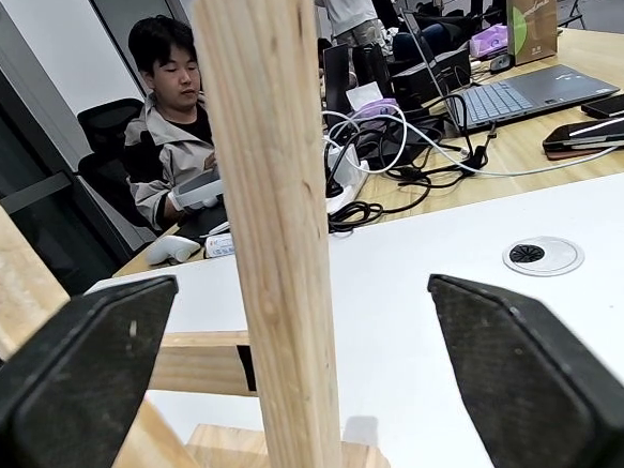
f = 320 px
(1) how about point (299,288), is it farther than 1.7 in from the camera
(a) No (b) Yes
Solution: b
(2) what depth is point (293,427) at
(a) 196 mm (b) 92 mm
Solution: b
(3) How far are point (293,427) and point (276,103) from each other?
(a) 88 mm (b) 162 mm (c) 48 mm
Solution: a
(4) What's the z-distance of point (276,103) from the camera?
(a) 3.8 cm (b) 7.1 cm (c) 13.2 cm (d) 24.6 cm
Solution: b
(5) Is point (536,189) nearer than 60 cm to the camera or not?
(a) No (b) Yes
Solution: b
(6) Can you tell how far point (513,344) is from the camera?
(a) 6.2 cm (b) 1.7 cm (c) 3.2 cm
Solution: a
